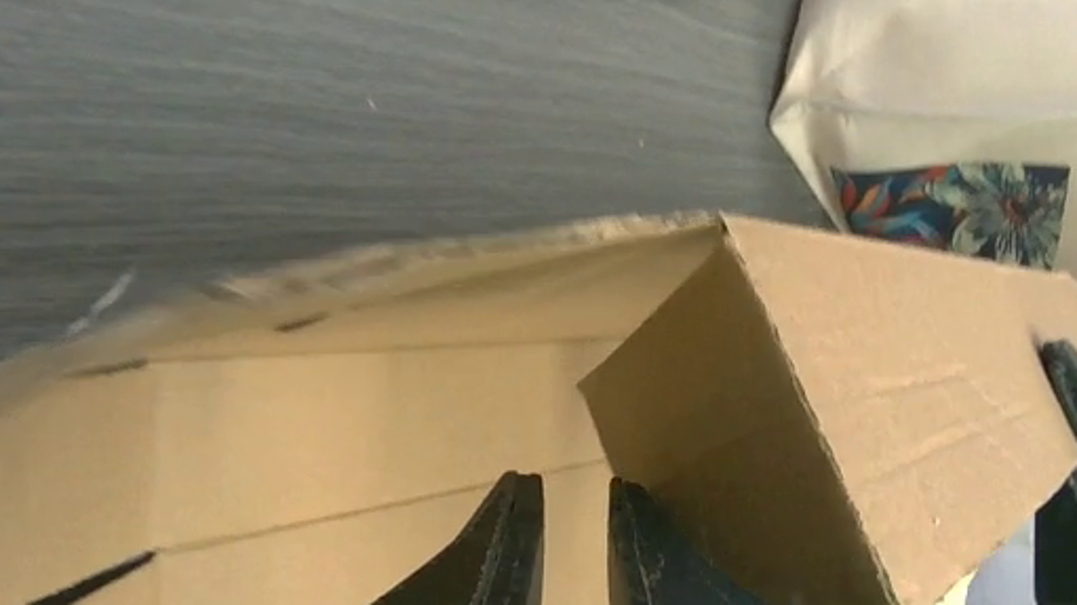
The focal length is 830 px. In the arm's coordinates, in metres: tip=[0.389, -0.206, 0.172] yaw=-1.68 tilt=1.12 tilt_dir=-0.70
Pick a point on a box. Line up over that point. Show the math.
Box: at (835, 405)
Where the gripper would land: (573, 491)
Offset right in the picture ≈ -0.001 m
Offset up in the picture ≈ 0.018 m
Picture right, in the arm's axes = (cos(yaw), sin(yaw)) = (cos(-1.68), sin(-1.68)) = (-0.109, -0.994)
Picture up, in the arm's axes = (-sin(yaw), cos(yaw)) = (0.994, -0.109)
Move = offset right × picture right + offset up × picture up = -0.001 × (-0.109, -0.994) + 0.018 × (0.994, -0.109) = (0.018, -0.001) m
Target = tip + move = (0.389, -0.206) + (0.018, -0.001) = (0.407, -0.207) m
Length of the move = √(0.018² + (-0.001)²) = 0.018 m
Lined up before moving (within 0.02 m)? 0.018 < 0.02, so yes
